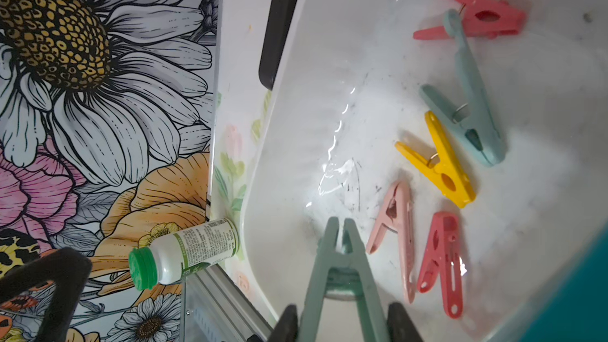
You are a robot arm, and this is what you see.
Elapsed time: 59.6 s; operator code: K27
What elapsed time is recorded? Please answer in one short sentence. The recorded elapsed time is 59.6 s.
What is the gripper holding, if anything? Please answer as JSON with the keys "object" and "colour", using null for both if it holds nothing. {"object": "clothespin", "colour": "mint green"}
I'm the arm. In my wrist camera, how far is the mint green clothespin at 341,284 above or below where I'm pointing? 4 millimetres up.
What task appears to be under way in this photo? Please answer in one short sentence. Small household items appear to be being moved into or out of a white basin.
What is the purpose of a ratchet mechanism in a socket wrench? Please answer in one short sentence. It allows the handle to swing back freely while turning the fastener in only one direction.
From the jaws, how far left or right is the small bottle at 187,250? 174 millimetres to the left.
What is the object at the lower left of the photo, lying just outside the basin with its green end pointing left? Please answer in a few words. A white bottle with a green cap.
